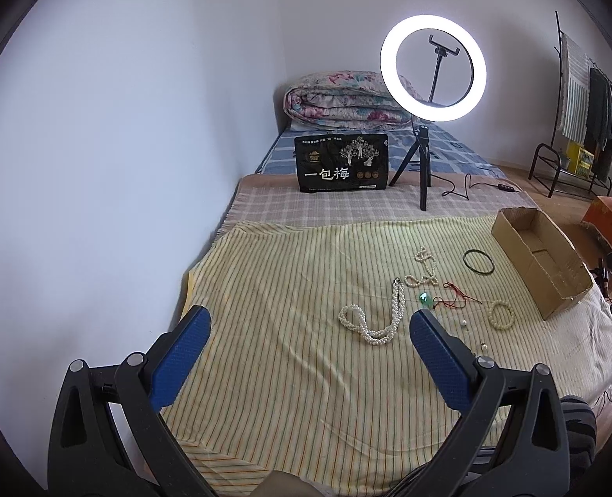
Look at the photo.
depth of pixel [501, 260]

I'd estimate 36.5 centimeters.

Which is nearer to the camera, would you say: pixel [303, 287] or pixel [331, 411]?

pixel [331, 411]

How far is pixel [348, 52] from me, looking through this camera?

Pixel [348, 52] sits about 116.5 centimeters away.

